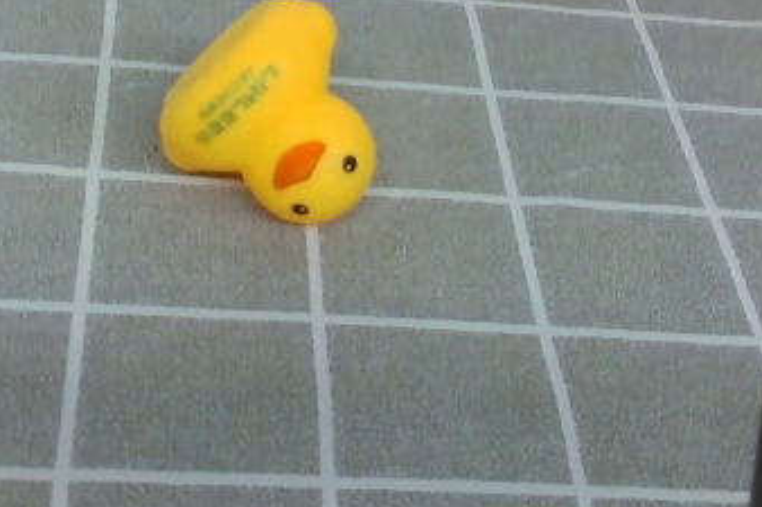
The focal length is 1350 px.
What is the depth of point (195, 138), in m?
0.303
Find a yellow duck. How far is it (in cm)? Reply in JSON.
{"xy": [269, 122], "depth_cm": 29.6}
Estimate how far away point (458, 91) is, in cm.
35.4
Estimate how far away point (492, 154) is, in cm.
33.6
